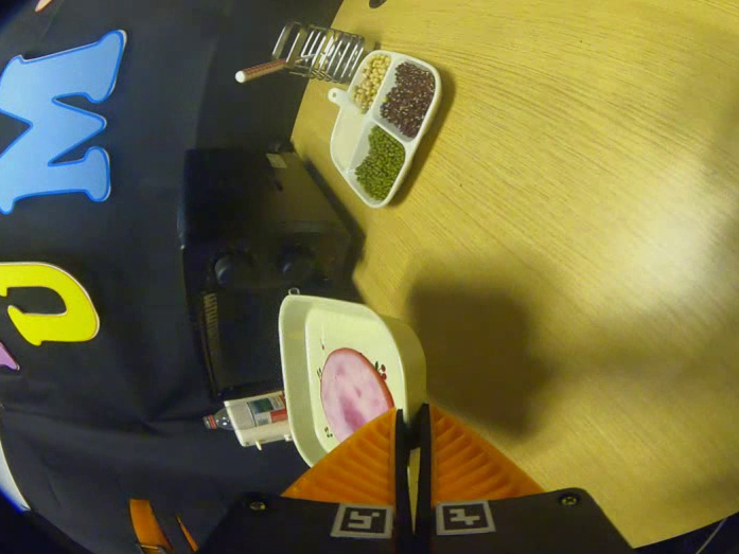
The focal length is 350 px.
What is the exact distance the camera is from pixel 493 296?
22.4 centimetres

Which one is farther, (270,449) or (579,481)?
(270,449)

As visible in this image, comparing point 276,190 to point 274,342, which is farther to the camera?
point 274,342

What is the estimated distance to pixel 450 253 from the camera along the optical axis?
0.849 feet

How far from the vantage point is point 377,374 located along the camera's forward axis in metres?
0.16

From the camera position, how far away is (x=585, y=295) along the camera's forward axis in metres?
0.16

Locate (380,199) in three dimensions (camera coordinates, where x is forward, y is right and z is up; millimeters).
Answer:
(310, 9, 82)

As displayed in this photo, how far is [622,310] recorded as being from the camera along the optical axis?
14.2 centimetres

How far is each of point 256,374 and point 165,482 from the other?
0.91m

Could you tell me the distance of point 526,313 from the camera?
20.1 cm

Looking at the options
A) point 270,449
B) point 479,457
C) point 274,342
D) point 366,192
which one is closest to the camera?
point 479,457

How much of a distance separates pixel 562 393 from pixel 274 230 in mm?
285

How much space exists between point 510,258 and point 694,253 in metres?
0.12

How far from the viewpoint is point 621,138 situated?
0.416ft

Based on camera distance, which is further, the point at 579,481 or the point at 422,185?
the point at 422,185

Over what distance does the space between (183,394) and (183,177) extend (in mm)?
756

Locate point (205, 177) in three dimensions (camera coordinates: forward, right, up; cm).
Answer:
(35.6, -19.9, 13.1)

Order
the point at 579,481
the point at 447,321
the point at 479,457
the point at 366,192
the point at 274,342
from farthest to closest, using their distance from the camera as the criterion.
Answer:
1. the point at 274,342
2. the point at 366,192
3. the point at 447,321
4. the point at 579,481
5. the point at 479,457

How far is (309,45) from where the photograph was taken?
0.982 feet

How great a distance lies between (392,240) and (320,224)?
8.0cm

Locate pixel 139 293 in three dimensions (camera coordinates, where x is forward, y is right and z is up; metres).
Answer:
(0.648, -0.529, -0.046)

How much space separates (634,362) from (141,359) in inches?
38.07

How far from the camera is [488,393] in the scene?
23.7 cm
